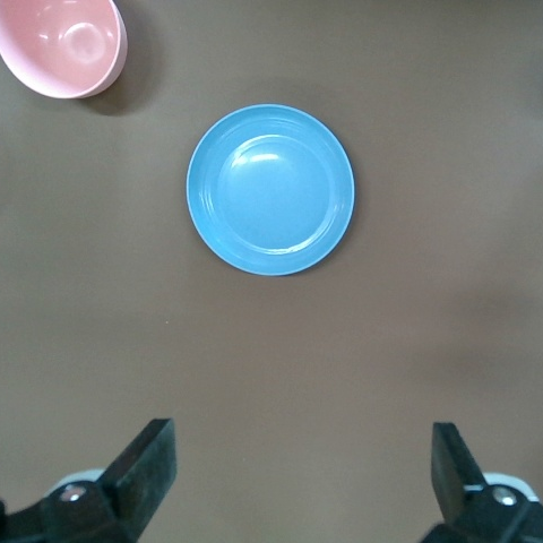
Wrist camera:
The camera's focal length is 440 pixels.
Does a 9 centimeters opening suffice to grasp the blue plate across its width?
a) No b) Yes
a

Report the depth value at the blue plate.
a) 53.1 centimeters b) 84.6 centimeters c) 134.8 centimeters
a

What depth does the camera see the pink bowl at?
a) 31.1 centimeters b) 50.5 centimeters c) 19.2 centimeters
b

